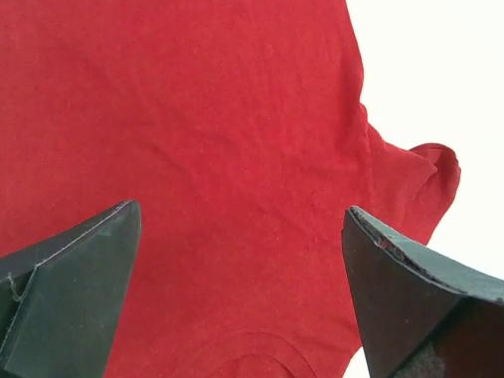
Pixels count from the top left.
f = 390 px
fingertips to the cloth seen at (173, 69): 8.7 inches
